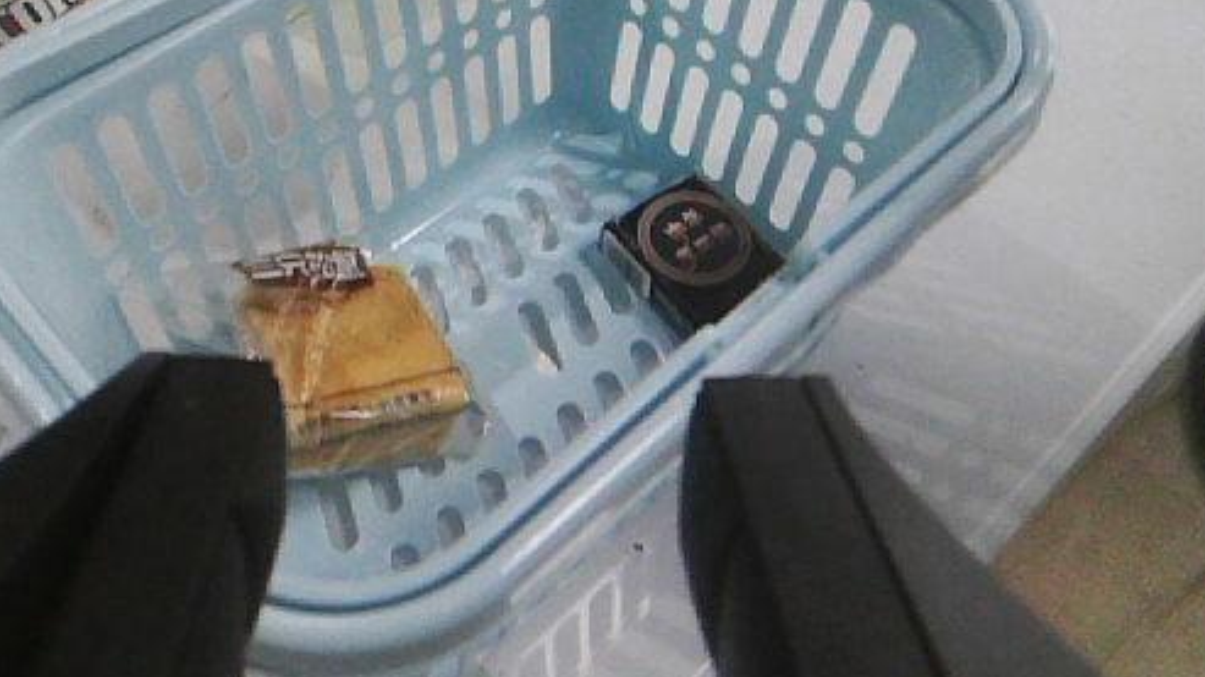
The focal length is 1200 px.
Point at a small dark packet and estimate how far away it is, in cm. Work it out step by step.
Pixel: (690, 255)
Edge pixels: (641, 294), (735, 205)
Apparent span = √((735 − 641)² + (294 − 205)²) = 129 px
True span ≈ 5.7 cm
Distance = focal length × true span ÷ apparent span = 1200 × 5.7 ÷ 129 = 53.0 cm
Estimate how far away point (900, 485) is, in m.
0.094
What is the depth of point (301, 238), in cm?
50.2
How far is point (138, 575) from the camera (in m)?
0.085
